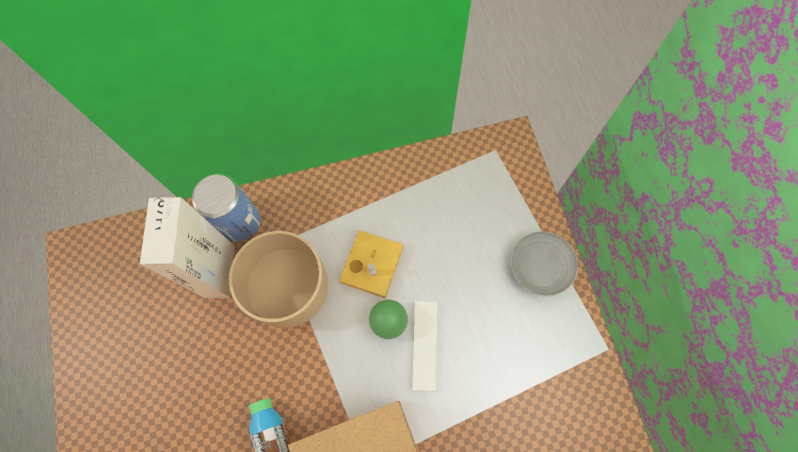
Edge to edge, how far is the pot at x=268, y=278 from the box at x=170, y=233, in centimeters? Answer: Approximately 2.1 cm
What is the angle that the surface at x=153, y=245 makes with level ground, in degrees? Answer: Approximately 0°
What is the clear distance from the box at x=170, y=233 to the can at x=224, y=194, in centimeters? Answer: Approximately 0.7 cm
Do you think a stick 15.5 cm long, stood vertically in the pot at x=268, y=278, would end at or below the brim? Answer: Nope
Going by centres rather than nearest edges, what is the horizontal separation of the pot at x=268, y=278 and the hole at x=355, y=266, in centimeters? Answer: Approximately 11.0 cm
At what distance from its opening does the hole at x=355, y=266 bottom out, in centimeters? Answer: Approximately 1.6 cm
